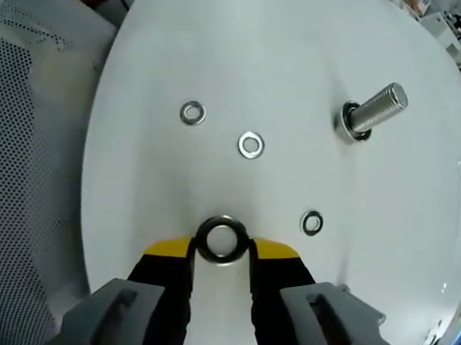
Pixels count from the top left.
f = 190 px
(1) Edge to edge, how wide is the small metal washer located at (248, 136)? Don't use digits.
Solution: Two centimetres.
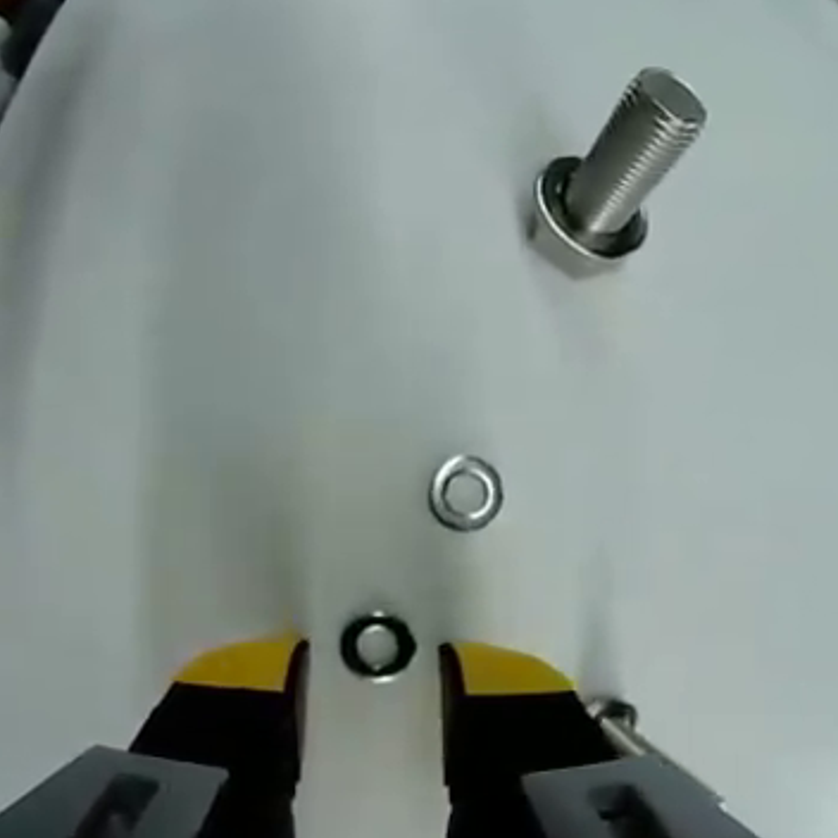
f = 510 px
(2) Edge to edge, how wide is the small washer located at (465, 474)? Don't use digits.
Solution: Two centimetres.
